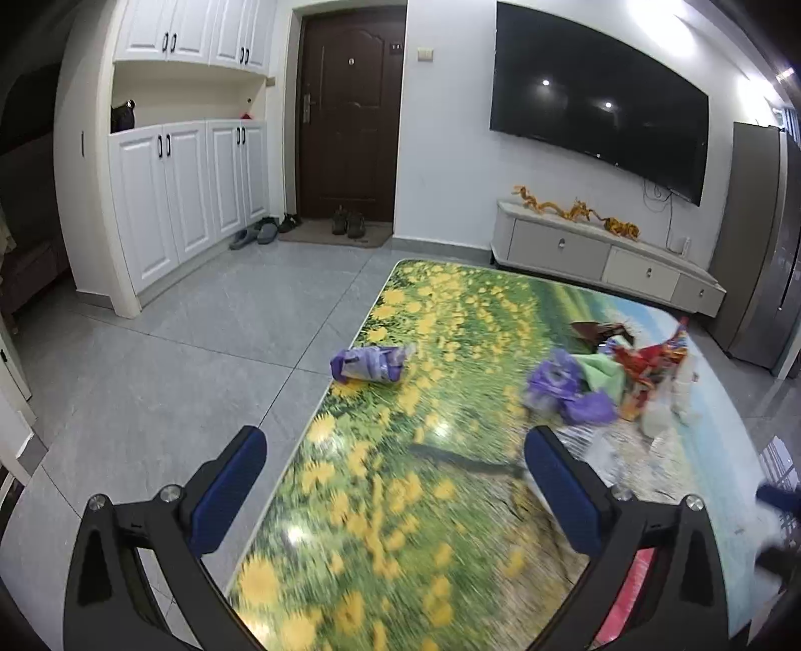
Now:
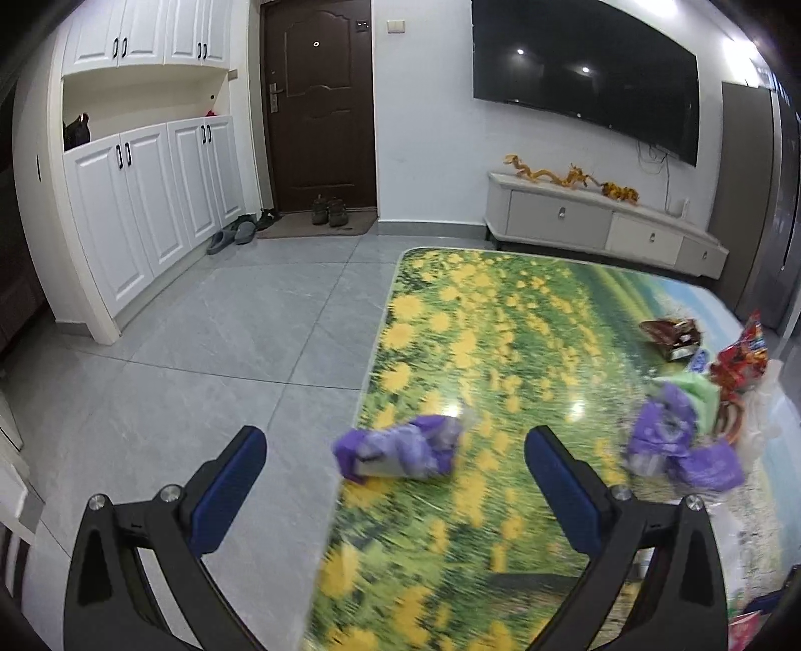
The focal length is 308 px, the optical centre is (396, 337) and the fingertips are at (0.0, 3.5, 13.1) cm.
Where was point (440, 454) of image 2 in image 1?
[392, 368]
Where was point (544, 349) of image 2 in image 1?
[484, 330]
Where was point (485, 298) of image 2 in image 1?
[451, 296]
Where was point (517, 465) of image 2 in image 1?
[444, 389]
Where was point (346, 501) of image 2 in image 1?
[332, 392]
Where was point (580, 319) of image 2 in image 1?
[522, 316]
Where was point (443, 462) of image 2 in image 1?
[393, 373]
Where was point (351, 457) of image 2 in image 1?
[340, 361]
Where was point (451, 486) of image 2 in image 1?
[397, 392]
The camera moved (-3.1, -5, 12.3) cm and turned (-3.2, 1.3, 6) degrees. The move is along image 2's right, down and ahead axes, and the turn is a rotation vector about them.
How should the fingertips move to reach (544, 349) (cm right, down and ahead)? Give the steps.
Match in image 1: (484, 330)
Lens distortion: too large to triangulate
Depth by eye ≈ 24.4 cm
Right of the camera ≈ 12.8 cm
Down from the camera ≈ 1.0 cm
Offset = (right, down, depth) - fingertips = (12.8, 1.0, 24.4) - (0.0, 3.5, 13.1) = (12.8, -2.5, 11.3) cm
Between the fingers? no
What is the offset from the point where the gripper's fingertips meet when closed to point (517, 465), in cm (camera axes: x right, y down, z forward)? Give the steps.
Match in image 1: (444, 389)
Lens distortion: too large to triangulate
Depth by eye ≈ 16.3 cm
Right of the camera ≈ 7.3 cm
Down from the camera ≈ 7.7 cm
Offset = (right, down, depth) - fingertips = (7.3, 7.7, 16.3) - (0.0, 3.5, 13.1) = (7.3, 4.2, 3.2) cm
Between the fingers? no
